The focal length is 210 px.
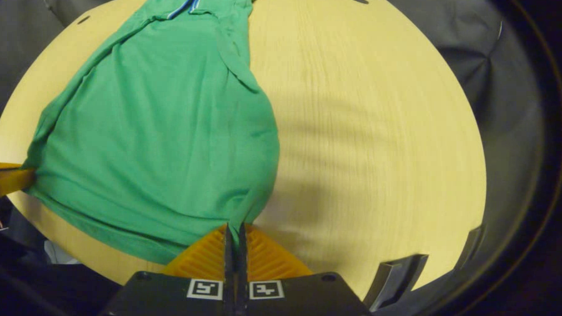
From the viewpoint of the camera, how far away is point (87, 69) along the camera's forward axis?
0.493ft

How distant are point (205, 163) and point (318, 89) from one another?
0.454 feet

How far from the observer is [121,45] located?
7.15 inches

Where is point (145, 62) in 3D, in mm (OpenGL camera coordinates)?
(-161, 133, -177)

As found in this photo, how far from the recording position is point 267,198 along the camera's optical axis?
154mm

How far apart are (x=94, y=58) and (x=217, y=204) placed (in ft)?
0.96

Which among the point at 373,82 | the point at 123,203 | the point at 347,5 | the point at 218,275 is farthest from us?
the point at 347,5

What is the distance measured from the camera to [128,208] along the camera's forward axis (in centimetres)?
13.2

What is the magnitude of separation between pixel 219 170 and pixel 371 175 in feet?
0.44

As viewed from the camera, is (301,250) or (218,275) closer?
(218,275)

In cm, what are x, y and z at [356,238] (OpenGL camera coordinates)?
(6.8, -7.8, -15.1)

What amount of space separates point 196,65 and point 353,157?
0.633 ft

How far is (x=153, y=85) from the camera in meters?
0.17

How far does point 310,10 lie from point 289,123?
10.51 inches

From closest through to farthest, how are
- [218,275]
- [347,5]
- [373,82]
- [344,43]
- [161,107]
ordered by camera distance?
1. [218,275]
2. [161,107]
3. [373,82]
4. [344,43]
5. [347,5]

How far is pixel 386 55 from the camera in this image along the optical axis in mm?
233

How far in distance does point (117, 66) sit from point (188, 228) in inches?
9.43

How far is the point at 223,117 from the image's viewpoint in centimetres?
16.7

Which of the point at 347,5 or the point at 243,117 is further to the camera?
the point at 347,5

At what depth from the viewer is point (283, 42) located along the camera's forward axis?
0.706 ft

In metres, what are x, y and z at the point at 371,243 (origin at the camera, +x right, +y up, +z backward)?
(0.085, -0.086, -0.151)

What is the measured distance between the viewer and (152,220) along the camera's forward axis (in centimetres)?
13.4

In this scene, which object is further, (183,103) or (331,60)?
(331,60)
